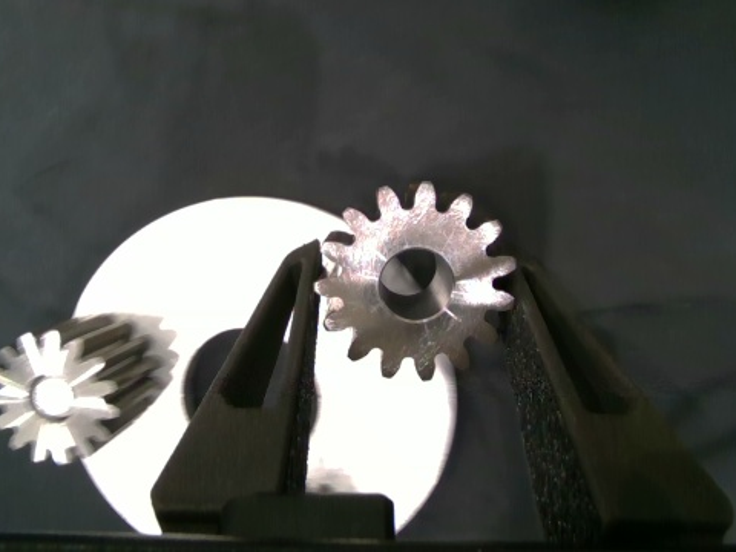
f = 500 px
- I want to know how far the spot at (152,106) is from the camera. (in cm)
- 16.9 cm
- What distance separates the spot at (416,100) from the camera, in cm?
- 16.2 cm
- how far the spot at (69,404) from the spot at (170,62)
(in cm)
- 11.4 cm
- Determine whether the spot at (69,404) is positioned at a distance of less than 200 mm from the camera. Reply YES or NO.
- YES
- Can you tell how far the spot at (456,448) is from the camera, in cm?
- 17.5 cm
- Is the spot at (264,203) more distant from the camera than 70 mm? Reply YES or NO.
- YES
